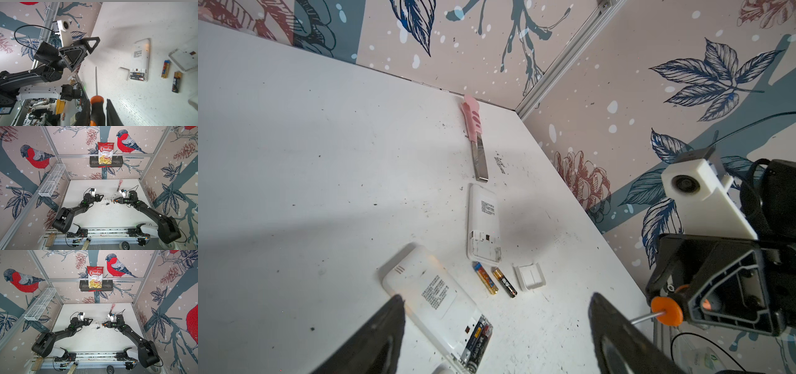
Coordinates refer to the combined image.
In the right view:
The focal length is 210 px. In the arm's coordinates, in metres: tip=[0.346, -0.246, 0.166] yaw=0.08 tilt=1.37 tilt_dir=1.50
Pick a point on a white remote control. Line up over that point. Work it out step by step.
White remote control: pixel (430, 292)
Where the gripper would land: (384, 368)
Gap right in the image ≈ 0.020 m
Gap up in the image ≈ 0.057 m
Image right, in the arm's axes = (cos(yaw), sin(yaw)) = (cos(0.08), sin(0.08)) = (0.997, 0.080)
Image up, in the arm's axes = (-sin(yaw), cos(yaw)) = (-0.080, 0.997)
Move = gap right * image right + gap up * image up = 0.020 * (0.997, 0.080) + 0.057 * (-0.080, 0.997) = (0.015, 0.058) m
Goal = tip + move = (0.346, -0.246) + (0.015, 0.058) = (0.361, -0.188) m
Length of the move = sqrt(0.015^2 + 0.058^2) = 0.060 m
Lined up already (within 0.02 m)? 0.060 >= 0.02, so no
